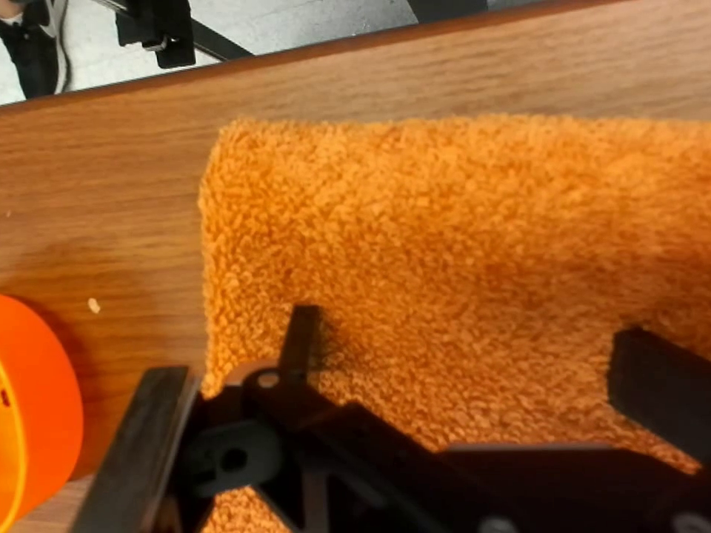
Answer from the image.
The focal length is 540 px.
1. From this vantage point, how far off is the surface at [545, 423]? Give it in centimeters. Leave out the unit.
15.0
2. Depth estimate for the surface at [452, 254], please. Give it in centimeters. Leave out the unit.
15.1
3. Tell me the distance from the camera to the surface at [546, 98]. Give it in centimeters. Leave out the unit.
14.9
